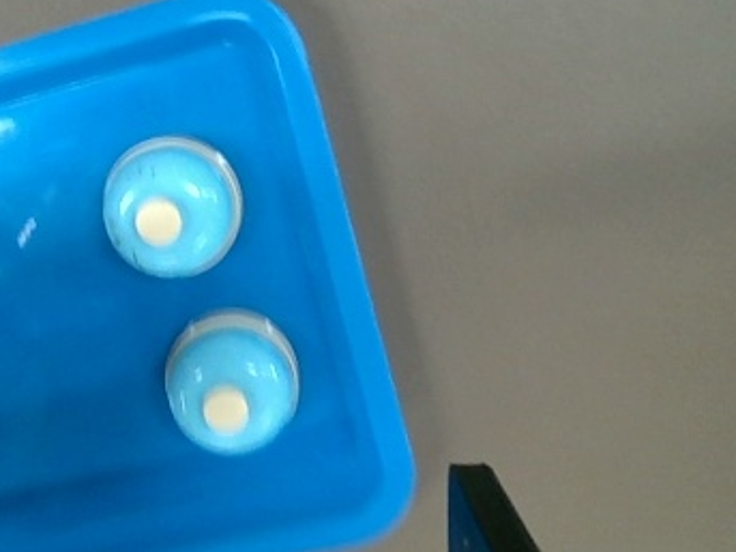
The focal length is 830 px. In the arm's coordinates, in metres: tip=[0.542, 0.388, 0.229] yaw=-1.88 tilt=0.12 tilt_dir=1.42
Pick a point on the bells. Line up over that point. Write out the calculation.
Bells: at (170, 205)
Where the gripper would land: (291, 239)
Error right in the picture ≈ -0.048 m
Error up in the picture ≈ 0.023 m
Picture right, in the arm's axes = (cos(yaw), sin(yaw)) = (cos(-1.88), sin(-1.88)) = (-0.304, -0.953)
Picture up, in the arm's axes = (-sin(yaw), cos(yaw)) = (0.953, -0.304)
Move = error right * picture right + error up * picture up = -0.048 * (-0.304, -0.953) + 0.023 * (0.953, -0.304) = (0.037, 0.039) m
Goal = tip + move = (0.542, 0.388) + (0.037, 0.039) = (0.579, 0.427) m
Distance to move = sqrt(0.037^2 + 0.039^2) = 0.054 m
Lined up before moving (within 0.02 m)? 0.054 >= 0.02, so no
